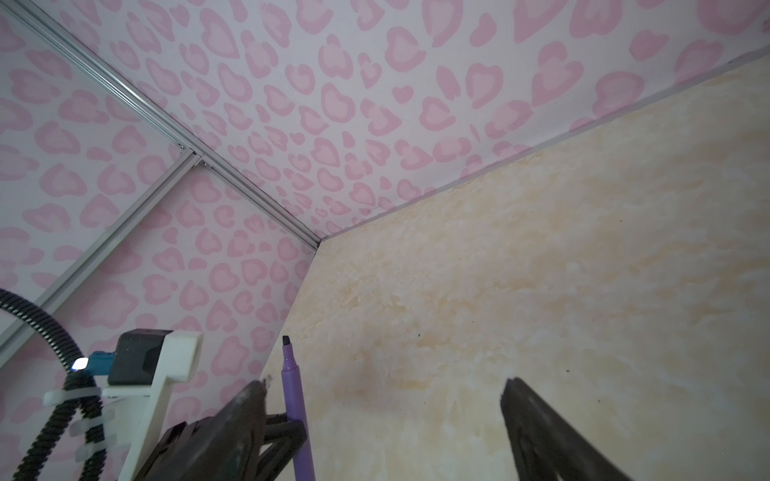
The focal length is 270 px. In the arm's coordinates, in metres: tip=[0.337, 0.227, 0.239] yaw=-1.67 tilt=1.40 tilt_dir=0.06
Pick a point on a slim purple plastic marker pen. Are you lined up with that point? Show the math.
Slim purple plastic marker pen: at (290, 373)
Spot straight below the gripper: below the image
Gap right in the image ≈ -0.139 m
Gap up in the image ≈ 0.067 m
Image right, in the arm's axes = (cos(yaw), sin(yaw)) = (cos(-1.67), sin(-1.67)) = (-0.099, -0.995)
Image up, in the arm's axes = (-sin(yaw), cos(yaw)) = (0.995, -0.099)
Move = gap right × image right + gap up × image up = -0.139 × (-0.099, -0.995) + 0.067 × (0.995, -0.099) = (0.080, 0.132) m
Target = tip + move = (0.337, 0.227) + (0.080, 0.132) = (0.417, 0.359) m
Length of the move = √(0.080² + 0.132²) = 0.154 m
Lined up (within 0.02 m)? 0.154 ≥ 0.02, so no
